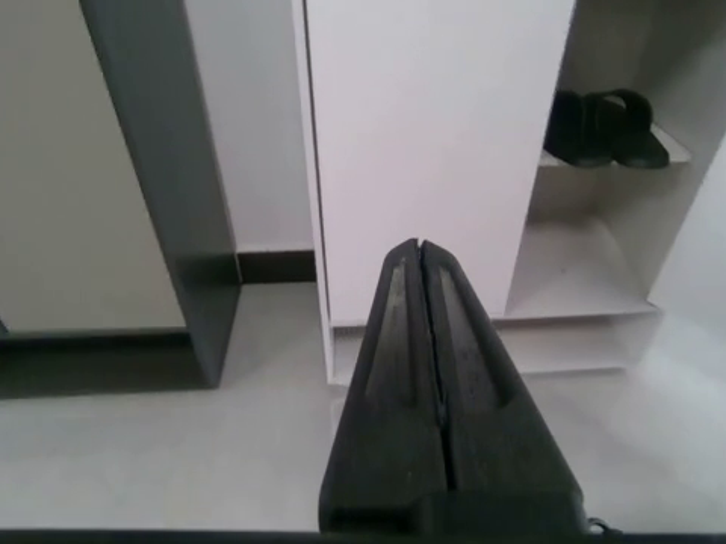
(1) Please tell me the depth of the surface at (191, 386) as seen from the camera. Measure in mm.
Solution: ~752 millimetres
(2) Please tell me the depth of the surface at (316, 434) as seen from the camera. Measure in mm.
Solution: ~709 millimetres
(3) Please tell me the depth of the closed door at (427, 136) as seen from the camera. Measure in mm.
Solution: ~505 millimetres
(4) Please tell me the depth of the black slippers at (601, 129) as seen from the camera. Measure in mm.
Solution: ~631 millimetres
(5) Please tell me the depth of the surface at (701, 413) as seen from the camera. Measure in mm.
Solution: ~730 millimetres
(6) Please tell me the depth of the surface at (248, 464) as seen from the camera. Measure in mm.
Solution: ~677 millimetres
